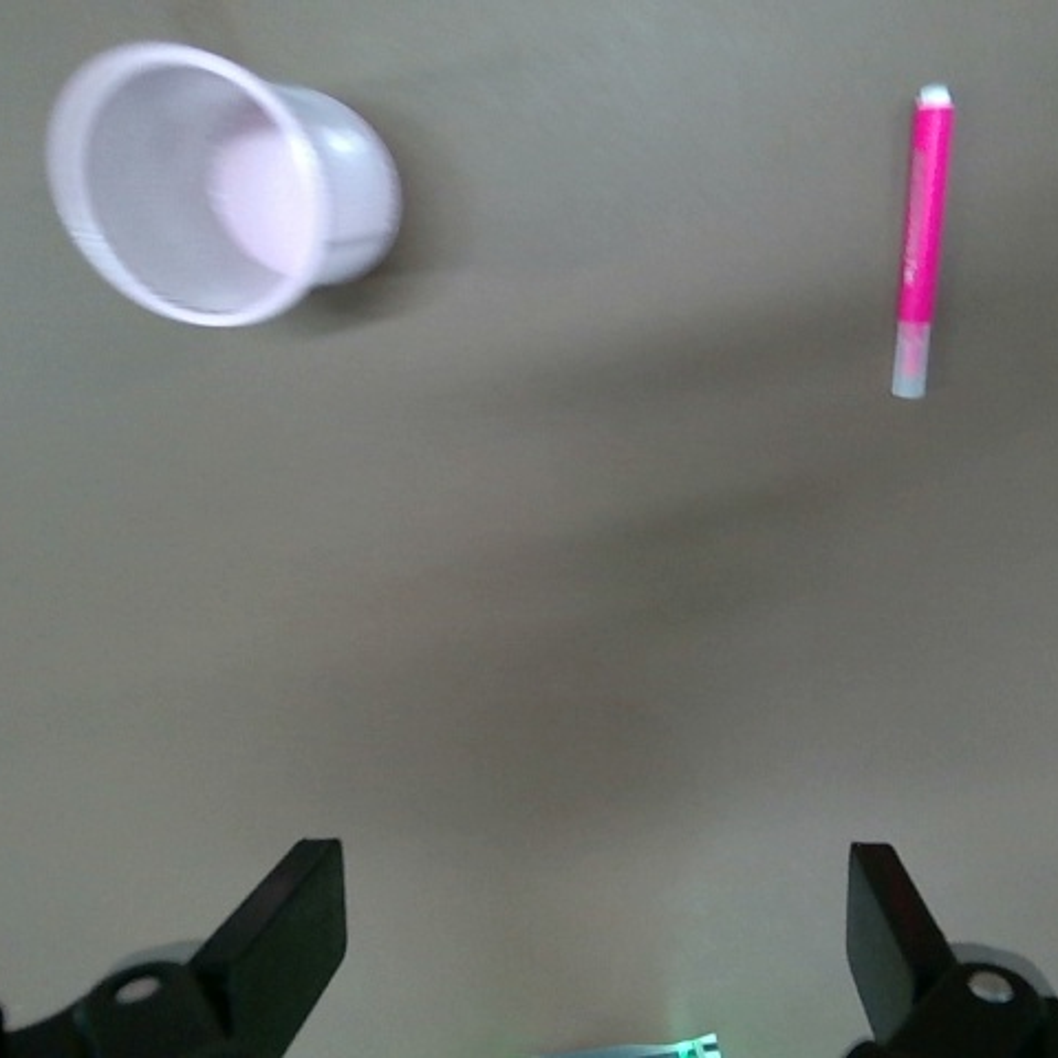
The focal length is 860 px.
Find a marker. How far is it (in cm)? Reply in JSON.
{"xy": [933, 126], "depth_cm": 35.5}
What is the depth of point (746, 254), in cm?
38.7
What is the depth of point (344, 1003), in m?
0.59
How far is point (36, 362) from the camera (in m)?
0.41
